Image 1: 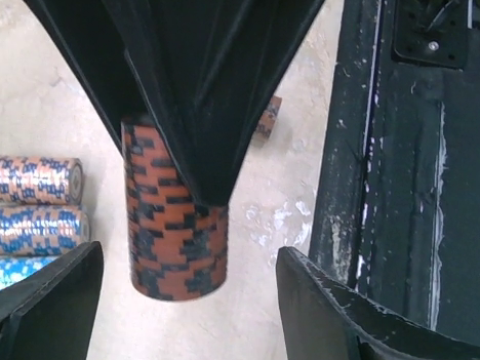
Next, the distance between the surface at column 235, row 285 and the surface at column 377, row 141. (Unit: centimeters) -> 18.4 cm
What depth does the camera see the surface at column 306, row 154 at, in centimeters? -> 40.3 cm
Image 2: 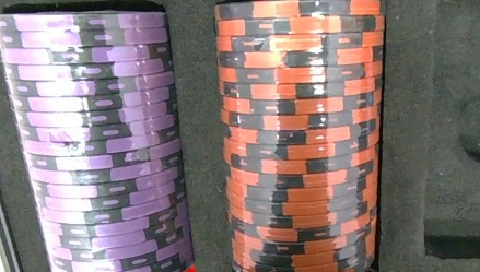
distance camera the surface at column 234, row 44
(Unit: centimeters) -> 10.4 cm
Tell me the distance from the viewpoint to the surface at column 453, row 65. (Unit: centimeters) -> 11.8 cm
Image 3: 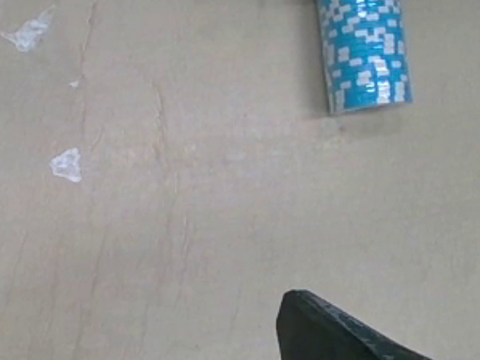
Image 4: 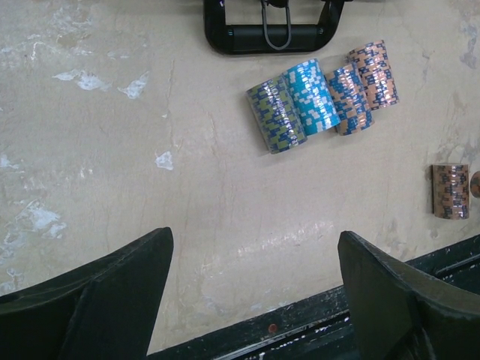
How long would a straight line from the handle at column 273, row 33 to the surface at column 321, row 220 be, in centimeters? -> 20.2 cm
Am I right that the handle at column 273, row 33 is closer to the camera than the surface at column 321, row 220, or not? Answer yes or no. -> yes
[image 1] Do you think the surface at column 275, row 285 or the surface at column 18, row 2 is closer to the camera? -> the surface at column 275, row 285
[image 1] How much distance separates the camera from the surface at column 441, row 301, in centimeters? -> 36.2 cm
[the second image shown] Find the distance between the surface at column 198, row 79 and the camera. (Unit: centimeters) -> 12.1 cm
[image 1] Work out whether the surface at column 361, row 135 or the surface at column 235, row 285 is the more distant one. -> the surface at column 361, row 135
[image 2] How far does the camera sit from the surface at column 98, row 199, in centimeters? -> 11.7 cm
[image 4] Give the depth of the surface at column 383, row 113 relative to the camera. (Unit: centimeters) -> 37.6 cm
